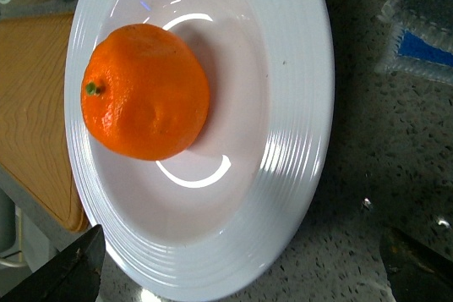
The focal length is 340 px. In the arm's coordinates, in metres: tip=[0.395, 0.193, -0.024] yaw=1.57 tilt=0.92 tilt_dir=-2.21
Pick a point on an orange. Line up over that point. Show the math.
Orange: pixel (144, 95)
Going straight down, the gripper lands at: (302, 216)
Error right in the picture ≈ -0.074 m
Error up in the picture ≈ 0.050 m
Picture right, in the arm's axes = (cos(yaw), sin(yaw)) = (cos(1.57), sin(1.57)) = (0.001, 1.000)
Picture up, in the arm's axes = (-sin(yaw), cos(yaw)) = (-1.000, 0.001)
Move = error right × picture right + error up × picture up = -0.074 × (0.001, 1.000) + 0.050 × (-1.000, 0.001) = (-0.050, -0.074) m
Target = tip + move = (0.395, 0.193) + (-0.050, -0.074) = (0.345, 0.119) m
Distance to move = √((-0.050)² + (-0.074)²) = 0.089 m
Lined up already (within 0.02 m)? 0.089 ≥ 0.02, so no
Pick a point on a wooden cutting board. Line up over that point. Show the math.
Wooden cutting board: pixel (28, 44)
Going straight down, the gripper lands at: (302, 216)
Error right in the picture ≈ -0.356 m
Error up in the picture ≈ 0.140 m
Picture right, in the arm's axes = (cos(yaw), sin(yaw)) = (cos(1.57), sin(1.57)) = (0.001, 1.000)
Picture up, in the arm's axes = (-sin(yaw), cos(yaw)) = (-1.000, 0.001)
Move = error right × picture right + error up × picture up = -0.356 × (0.001, 1.000) + 0.140 × (-1.000, 0.001) = (-0.140, -0.356) m
Target = tip + move = (0.395, 0.193) + (-0.140, -0.356) = (0.255, -0.163) m
Distance to move = √((-0.140)² + (-0.356)²) = 0.383 m
Lined up already (within 0.02 m)? 0.383 ≥ 0.02, so no
